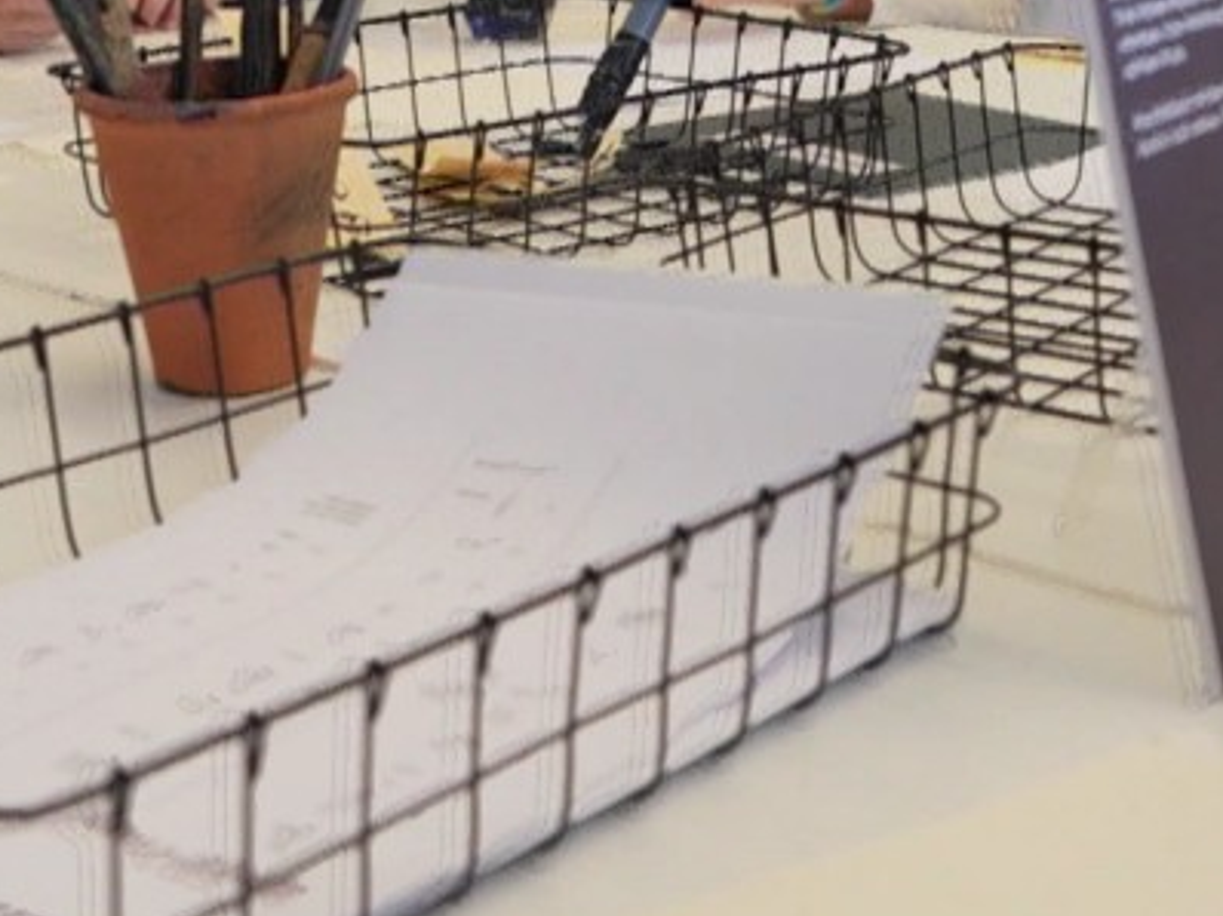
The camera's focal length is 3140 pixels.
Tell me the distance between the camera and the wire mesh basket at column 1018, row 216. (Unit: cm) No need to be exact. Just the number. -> 114
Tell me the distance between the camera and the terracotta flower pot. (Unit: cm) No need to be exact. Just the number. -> 95
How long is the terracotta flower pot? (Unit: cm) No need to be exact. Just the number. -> 10
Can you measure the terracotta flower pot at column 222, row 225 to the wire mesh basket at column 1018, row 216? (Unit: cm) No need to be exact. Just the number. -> 32
